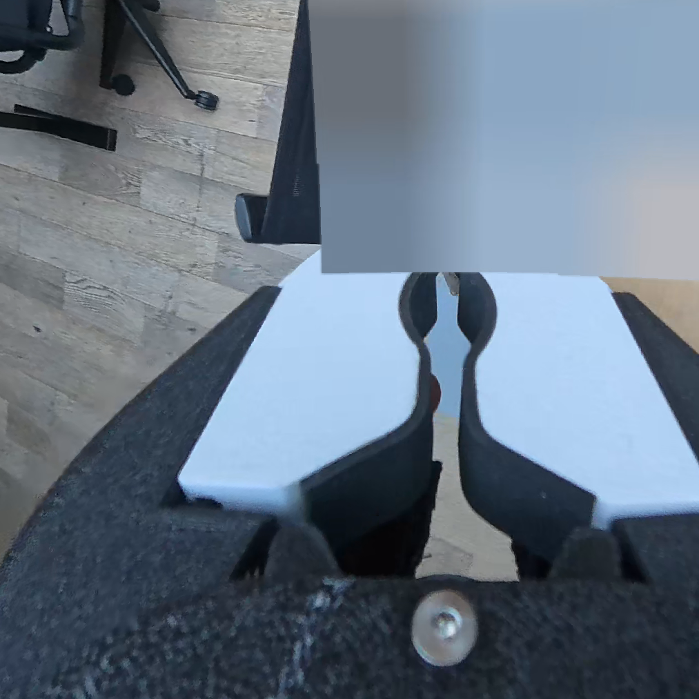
Which is further into the scene, the spot at pixel 538,322 or the spot at pixel 299,239? Reply in plain English.
Looking at the spot at pixel 538,322 and the spot at pixel 299,239, the one further back is the spot at pixel 299,239.
Depth estimate for the spot at pixel 54,227, please. Reply in plain English.
The photo places the spot at pixel 54,227 at a depth of 7.7ft.
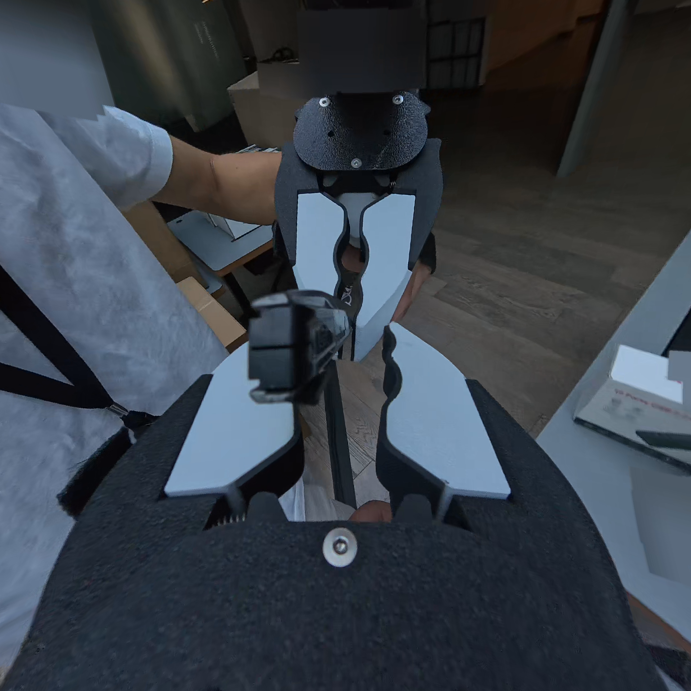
Which is further into the scene, the spot at pixel 438,200 or the spot at pixel 5,417? Reply in plain English.
Looking at the spot at pixel 438,200 and the spot at pixel 5,417, the one further back is the spot at pixel 5,417.
Depth estimate for the spot at pixel 627,433, please. Reply in plain English.
The photo places the spot at pixel 627,433 at a depth of 1.2ft.
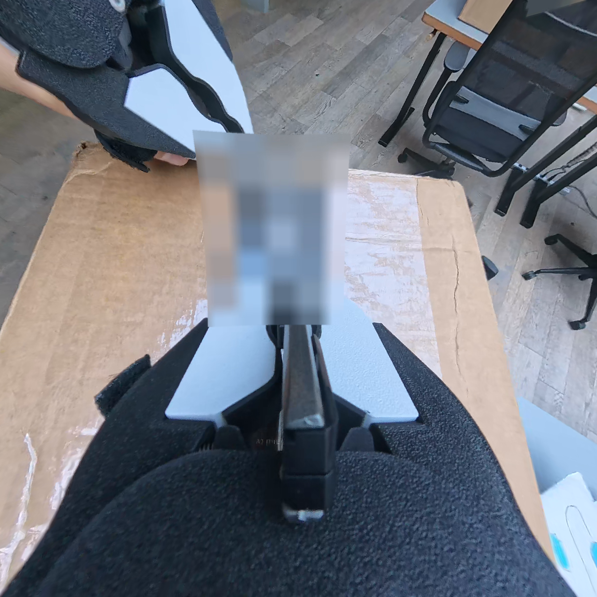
Which is further into the scene, the spot at pixel 412,34 or the spot at pixel 59,373? Reply in plain English.
Looking at the spot at pixel 412,34 and the spot at pixel 59,373, the one further back is the spot at pixel 412,34.
Depth estimate for the spot at pixel 388,438, please. Reply in plain English.
The photo places the spot at pixel 388,438 at a depth of 0.2ft.
